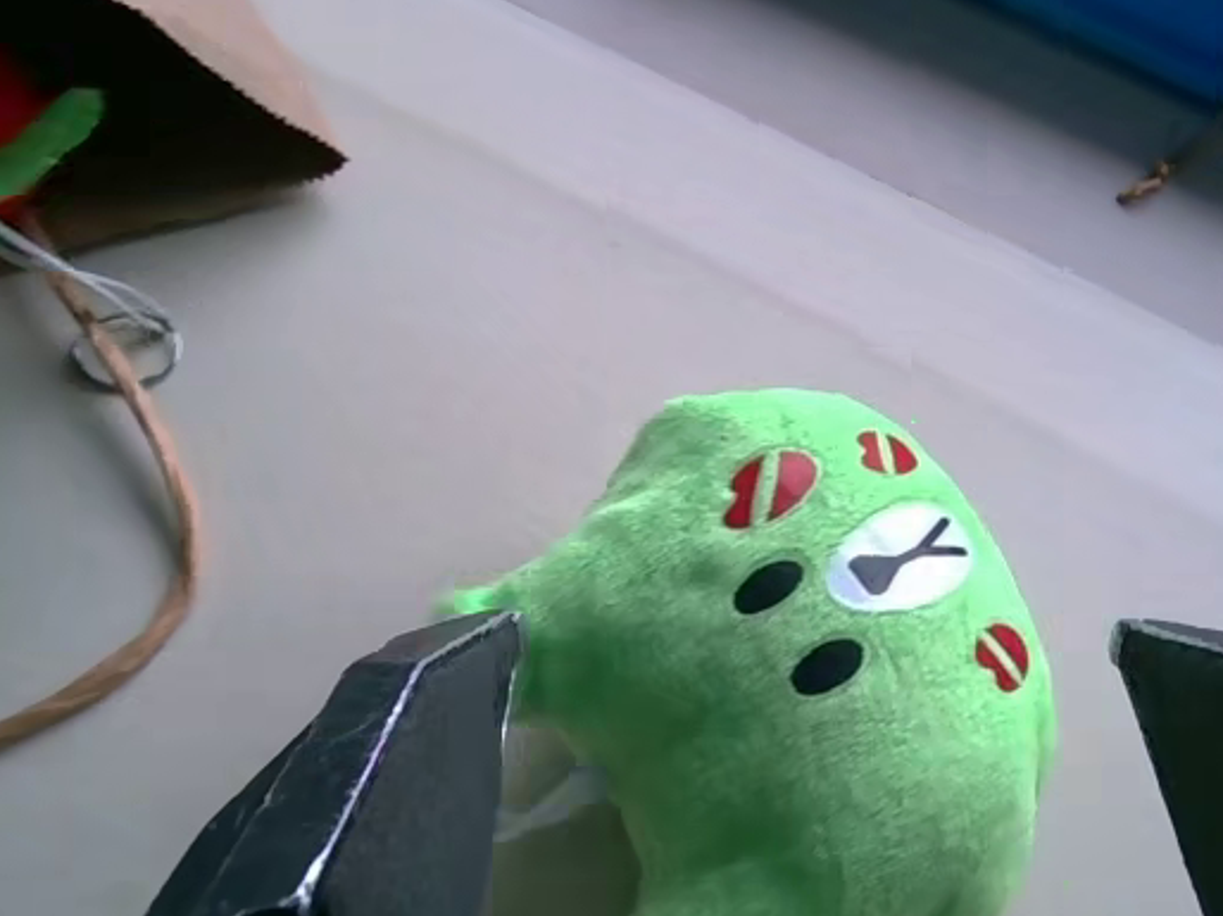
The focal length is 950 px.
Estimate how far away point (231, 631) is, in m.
0.173
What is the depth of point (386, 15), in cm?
24.2
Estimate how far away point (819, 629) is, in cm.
13.3
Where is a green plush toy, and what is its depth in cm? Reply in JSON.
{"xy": [784, 638], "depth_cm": 13.3}
